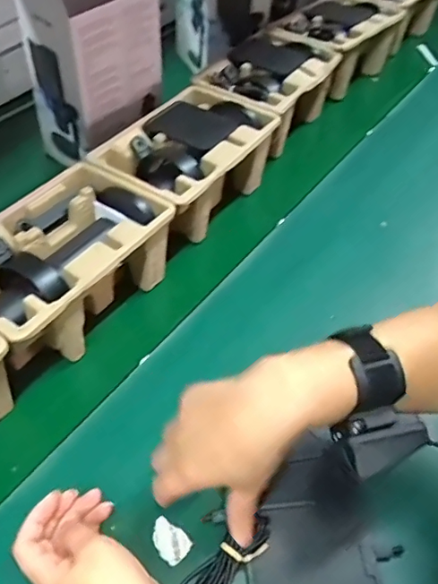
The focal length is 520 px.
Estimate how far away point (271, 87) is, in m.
0.749
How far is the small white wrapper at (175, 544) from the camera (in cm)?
42.4
